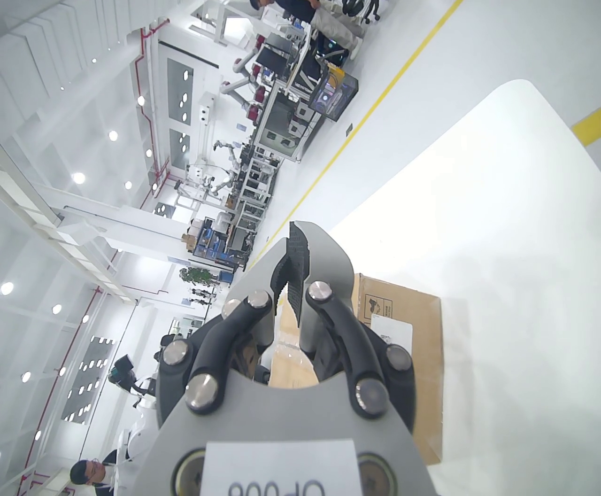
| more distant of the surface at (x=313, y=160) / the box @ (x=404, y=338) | the surface at (x=313, y=160) |
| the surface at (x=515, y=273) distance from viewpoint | 0.9 feet |
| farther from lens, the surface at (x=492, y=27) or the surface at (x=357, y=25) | the surface at (x=357, y=25) |
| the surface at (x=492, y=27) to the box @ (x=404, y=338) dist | 5.8 feet |
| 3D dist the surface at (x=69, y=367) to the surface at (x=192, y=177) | 20.1 feet |
